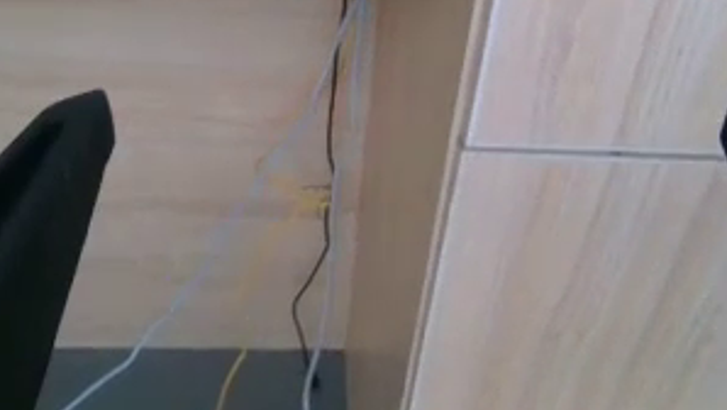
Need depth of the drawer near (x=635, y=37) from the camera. Approximately 17.8 inches.
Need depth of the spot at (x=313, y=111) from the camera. Approximately 39.7 inches.
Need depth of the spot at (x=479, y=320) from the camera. Approximately 23.8 inches.
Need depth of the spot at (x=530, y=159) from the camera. Approximately 20.3 inches.
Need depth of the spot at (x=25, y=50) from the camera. Approximately 37.3 inches.
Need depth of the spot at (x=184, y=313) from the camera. Approximately 50.8 inches.
